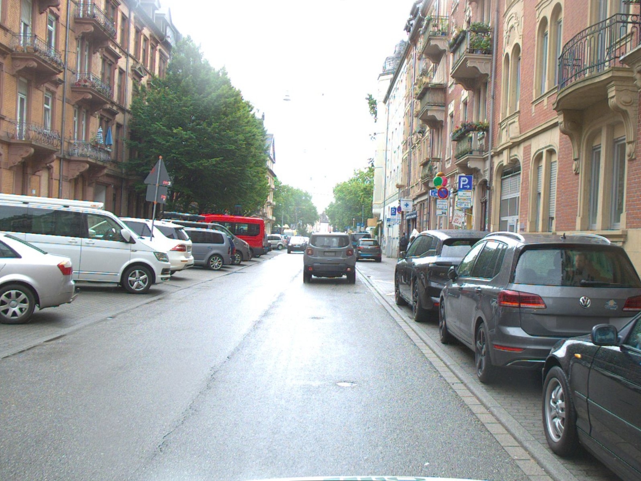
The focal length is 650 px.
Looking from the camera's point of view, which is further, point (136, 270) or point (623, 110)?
point (136, 270)

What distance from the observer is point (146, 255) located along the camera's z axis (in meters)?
16.0

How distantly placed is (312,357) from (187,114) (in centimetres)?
3543

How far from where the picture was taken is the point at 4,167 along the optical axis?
28.7 m

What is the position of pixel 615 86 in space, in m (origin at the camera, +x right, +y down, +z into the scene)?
(5.44, -2.70, 11.76)

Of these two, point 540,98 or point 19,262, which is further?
point 540,98

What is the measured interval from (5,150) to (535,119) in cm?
2248

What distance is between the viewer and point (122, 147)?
44.6 metres

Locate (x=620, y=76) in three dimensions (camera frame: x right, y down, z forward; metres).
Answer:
(5.51, -2.87, 11.68)

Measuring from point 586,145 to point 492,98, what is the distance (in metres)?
9.21

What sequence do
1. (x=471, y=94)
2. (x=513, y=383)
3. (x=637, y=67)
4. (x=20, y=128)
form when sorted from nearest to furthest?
1. (x=513, y=383)
2. (x=637, y=67)
3. (x=471, y=94)
4. (x=20, y=128)

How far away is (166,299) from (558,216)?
32.0 ft

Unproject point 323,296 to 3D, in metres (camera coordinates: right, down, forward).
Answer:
(0.08, 1.37, 16.68)

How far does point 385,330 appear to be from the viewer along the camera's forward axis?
10.9m

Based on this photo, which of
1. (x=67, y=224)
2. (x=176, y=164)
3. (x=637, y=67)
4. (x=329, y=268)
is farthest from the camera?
(x=176, y=164)

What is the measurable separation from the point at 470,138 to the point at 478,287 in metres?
20.0

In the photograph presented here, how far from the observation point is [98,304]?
13689mm

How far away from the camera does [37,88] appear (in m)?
31.4

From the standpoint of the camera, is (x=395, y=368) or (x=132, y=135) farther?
(x=132, y=135)

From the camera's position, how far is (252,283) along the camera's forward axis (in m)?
20.7

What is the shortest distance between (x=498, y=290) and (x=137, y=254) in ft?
37.2

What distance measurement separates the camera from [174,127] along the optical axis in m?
42.9

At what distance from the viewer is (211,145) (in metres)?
40.2
